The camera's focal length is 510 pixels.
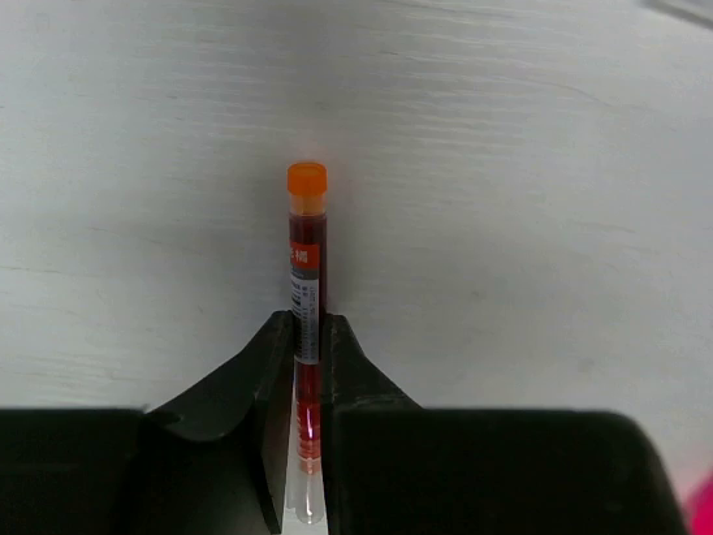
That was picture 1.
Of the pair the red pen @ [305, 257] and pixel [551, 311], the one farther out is pixel [551, 311].
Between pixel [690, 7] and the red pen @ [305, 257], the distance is 0.102 meters.
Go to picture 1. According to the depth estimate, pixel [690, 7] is 0.113 meters from the camera.
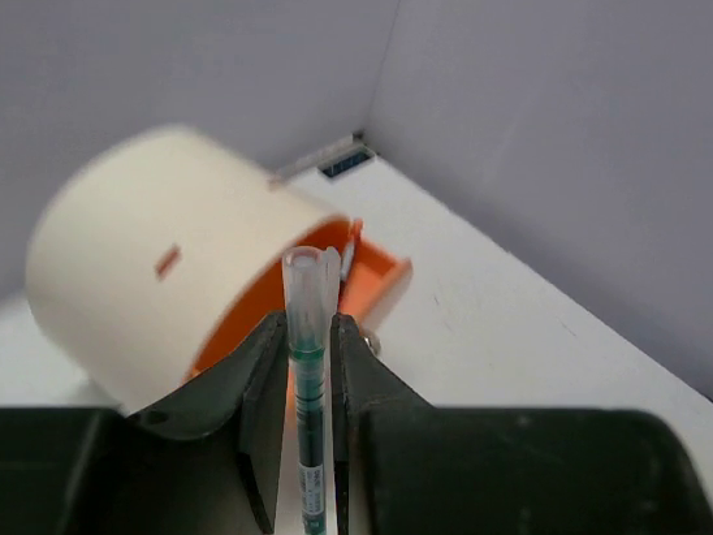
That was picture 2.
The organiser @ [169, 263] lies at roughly 0.335 meters from the camera.
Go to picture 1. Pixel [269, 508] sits 0.094 meters from the camera.
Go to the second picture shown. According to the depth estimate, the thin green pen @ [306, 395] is 0.144 meters from the camera.
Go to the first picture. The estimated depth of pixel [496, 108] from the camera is 0.123 meters.
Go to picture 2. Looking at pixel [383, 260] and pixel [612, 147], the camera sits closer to pixel [383, 260].
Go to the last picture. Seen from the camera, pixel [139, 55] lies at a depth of 0.503 meters.
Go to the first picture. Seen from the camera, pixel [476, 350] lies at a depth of 0.165 meters.
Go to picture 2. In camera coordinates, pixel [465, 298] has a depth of 0.705 meters.
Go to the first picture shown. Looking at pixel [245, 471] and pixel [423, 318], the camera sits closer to pixel [245, 471].
